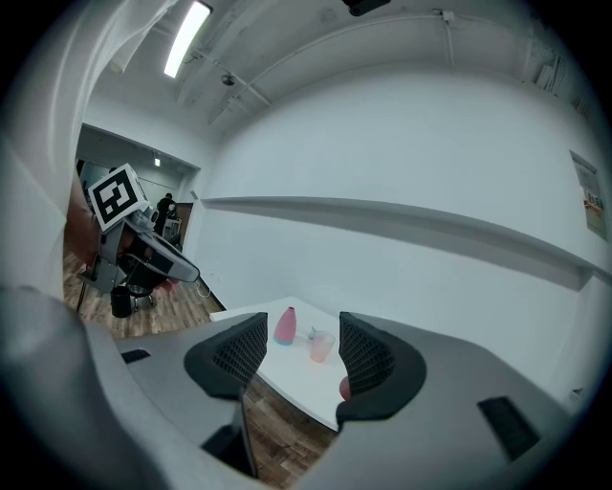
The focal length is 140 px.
In this image, the depth of the point at <208, 149> is roughly 8.6 feet.
The depth of the point at <350, 332> is 0.3 feet.
The distance between the camera and the point at <256, 112> comes out to 6.6 feet.
